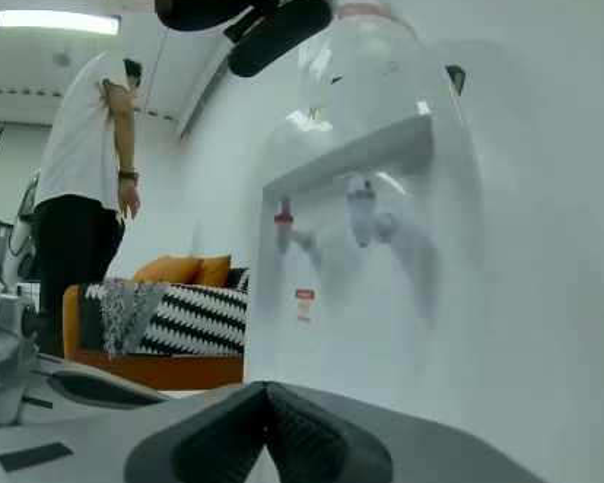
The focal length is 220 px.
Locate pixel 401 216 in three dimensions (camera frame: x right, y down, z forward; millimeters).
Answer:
(95, -25, 207)

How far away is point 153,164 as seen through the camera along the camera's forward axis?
2.47 metres

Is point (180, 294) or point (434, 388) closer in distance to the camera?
point (434, 388)

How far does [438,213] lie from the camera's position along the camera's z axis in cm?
17.7

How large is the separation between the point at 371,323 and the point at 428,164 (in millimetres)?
158

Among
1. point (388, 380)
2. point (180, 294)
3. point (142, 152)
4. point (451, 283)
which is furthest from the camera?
point (142, 152)

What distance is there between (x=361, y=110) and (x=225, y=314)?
1.953 ft

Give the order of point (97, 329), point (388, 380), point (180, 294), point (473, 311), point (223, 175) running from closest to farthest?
1. point (473, 311)
2. point (388, 380)
3. point (97, 329)
4. point (180, 294)
5. point (223, 175)

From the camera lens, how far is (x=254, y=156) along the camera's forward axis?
3.706 feet

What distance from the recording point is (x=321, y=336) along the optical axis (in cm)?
24.5

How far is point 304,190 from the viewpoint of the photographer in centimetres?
30.6

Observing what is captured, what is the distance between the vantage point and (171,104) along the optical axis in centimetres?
244.0

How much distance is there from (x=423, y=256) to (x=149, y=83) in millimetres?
3261

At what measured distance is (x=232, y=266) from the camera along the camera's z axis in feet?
3.64

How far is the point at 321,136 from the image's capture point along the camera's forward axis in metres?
0.25

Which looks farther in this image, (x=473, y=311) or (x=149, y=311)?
(x=149, y=311)

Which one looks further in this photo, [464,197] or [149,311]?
[149,311]

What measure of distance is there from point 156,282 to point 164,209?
235.5 cm

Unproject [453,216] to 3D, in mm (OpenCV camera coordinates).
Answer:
(118, -22, 161)

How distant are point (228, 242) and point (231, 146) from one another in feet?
2.27

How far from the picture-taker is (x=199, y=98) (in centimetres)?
221.1

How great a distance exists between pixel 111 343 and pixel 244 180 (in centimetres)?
99.0

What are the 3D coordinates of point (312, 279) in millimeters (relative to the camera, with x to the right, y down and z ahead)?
(14, 47, 274)
